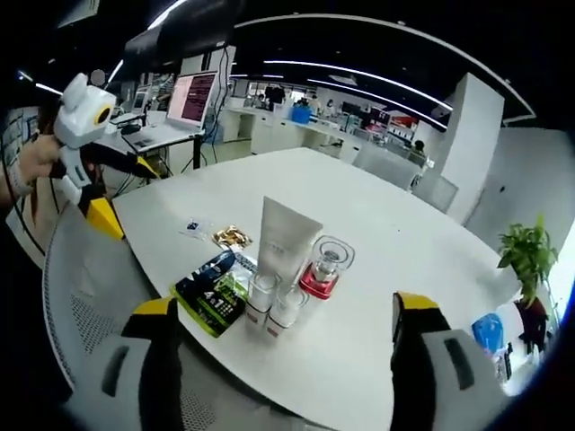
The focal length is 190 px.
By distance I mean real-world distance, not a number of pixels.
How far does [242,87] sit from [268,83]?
817 mm

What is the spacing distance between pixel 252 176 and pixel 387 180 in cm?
88.4

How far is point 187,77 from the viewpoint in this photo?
0.567 meters

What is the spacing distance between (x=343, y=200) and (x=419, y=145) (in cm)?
352.9

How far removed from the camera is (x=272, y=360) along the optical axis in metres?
0.197

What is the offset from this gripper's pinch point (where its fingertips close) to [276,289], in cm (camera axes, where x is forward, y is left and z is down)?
(4.4, 2.1, 1.6)

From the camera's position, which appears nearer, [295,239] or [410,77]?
[295,239]

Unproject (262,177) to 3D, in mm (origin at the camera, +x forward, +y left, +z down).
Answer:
(671, 84, -135)

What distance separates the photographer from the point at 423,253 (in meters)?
0.474

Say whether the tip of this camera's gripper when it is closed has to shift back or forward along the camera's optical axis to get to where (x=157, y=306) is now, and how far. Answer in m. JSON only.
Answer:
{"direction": "back", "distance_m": 0.050}

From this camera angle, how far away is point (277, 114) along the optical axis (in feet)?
9.014

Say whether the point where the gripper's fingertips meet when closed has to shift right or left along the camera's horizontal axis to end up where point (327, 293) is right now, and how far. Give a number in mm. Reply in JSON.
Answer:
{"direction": "right", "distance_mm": 29}

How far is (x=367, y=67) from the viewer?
3.174m

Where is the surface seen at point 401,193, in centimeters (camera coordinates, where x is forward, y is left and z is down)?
(90.9, -63.8, -11.9)

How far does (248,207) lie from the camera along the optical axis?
1.605 ft

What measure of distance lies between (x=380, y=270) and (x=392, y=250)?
0.368 ft

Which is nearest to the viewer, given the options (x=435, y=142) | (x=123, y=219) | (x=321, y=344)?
(x=321, y=344)

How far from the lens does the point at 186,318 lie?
0.217m

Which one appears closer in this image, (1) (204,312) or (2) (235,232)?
(1) (204,312)

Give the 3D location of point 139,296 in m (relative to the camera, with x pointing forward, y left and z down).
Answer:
(0.217, 0.236, 0.133)

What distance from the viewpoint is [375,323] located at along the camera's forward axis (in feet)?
0.872

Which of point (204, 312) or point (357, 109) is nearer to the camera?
point (204, 312)

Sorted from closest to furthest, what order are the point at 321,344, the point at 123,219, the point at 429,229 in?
1. the point at 321,344
2. the point at 123,219
3. the point at 429,229

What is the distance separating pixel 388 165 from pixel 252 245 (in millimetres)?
1115

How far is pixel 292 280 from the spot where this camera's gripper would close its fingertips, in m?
0.056

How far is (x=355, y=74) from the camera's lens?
411.0 centimetres

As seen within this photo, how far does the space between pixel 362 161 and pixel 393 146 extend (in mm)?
2702
